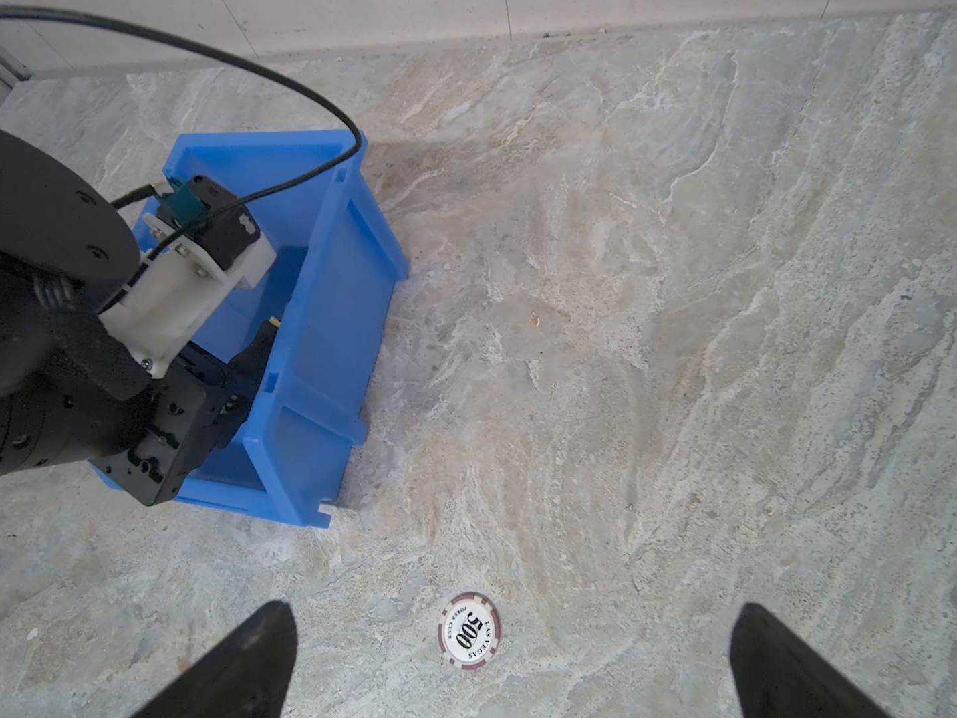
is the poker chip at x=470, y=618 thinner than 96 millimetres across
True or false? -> true
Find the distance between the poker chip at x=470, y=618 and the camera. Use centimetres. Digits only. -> 28.8
